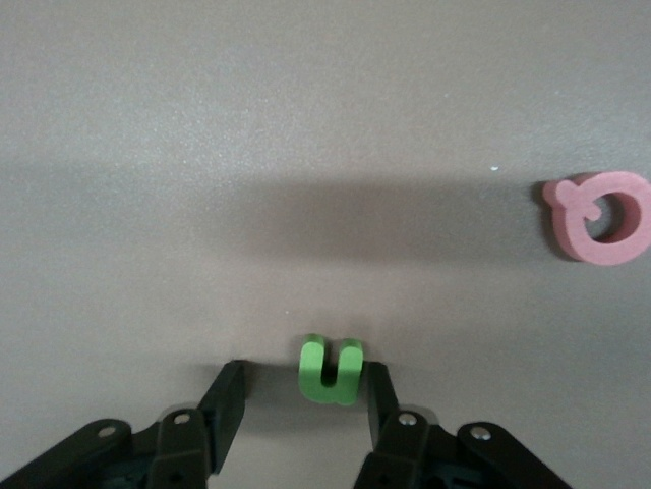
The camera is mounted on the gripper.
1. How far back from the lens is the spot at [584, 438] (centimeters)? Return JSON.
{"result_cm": 15.7}
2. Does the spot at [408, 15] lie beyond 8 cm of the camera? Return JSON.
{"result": true}
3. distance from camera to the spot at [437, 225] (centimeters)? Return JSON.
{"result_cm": 14.5}
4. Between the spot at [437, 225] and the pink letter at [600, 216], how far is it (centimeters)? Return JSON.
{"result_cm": 5.9}
